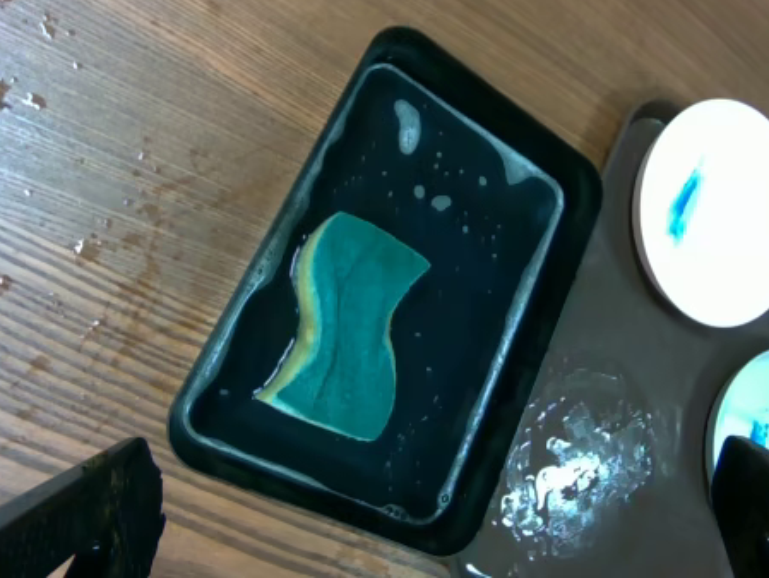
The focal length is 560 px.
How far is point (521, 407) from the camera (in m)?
0.37
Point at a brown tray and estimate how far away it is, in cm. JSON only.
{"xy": [608, 355], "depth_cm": 42.2}
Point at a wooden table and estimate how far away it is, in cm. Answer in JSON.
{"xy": [7, 88], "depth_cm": 27.4}
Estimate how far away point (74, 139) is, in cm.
28.5
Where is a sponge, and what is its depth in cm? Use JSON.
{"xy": [345, 331], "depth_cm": 32.8}
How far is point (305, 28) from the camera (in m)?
0.34
